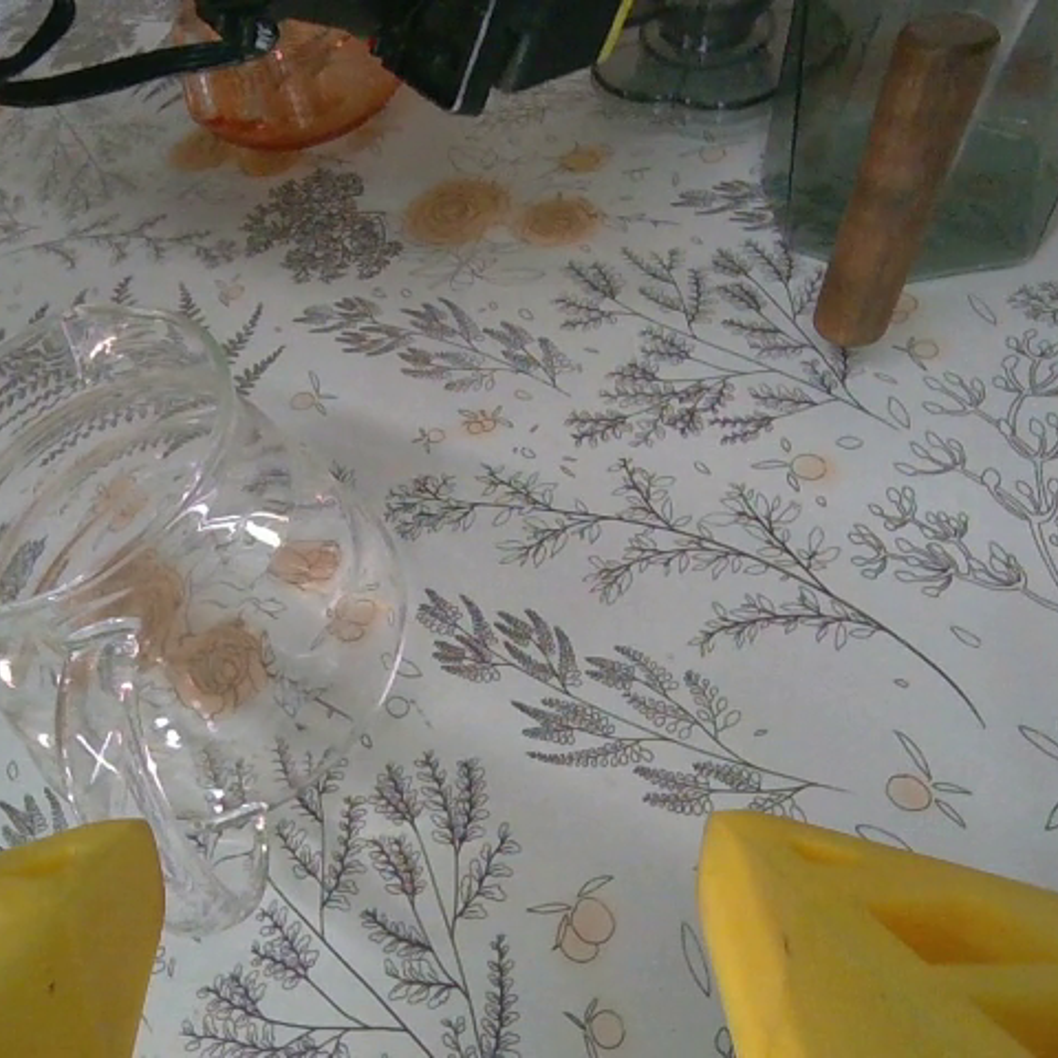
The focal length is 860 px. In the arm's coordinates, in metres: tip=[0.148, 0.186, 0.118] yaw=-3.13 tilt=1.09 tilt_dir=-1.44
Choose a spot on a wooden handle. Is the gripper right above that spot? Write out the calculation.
Wooden handle: at (895, 166)
Where the gripper would land: (550, 999)
Offset right in the picture: about 0.105 m
Offset up in the picture: about 0.154 m
Picture right, in the arm's axes = (cos(yaw), sin(yaw)) = (cos(-3.13), sin(-3.13)) = (-1.000, -0.012)
Picture up, in the arm's axes = (-sin(yaw), cos(yaw)) = (0.012, -1.000)
Move = offset right * picture right + offset up * picture up = 0.105 * (-1.000, -0.012) + 0.154 * (0.012, -1.000) = (-0.103, -0.155) m
Goal = tip + move = (0.148, 0.186) + (-0.103, -0.155) = (0.045, 0.031) m
Length of the move = sqrt((-0.103)^2 + (-0.155)^2) = 0.186 m
Lined up (within 0.02 m)? 0.186 >= 0.02, so no
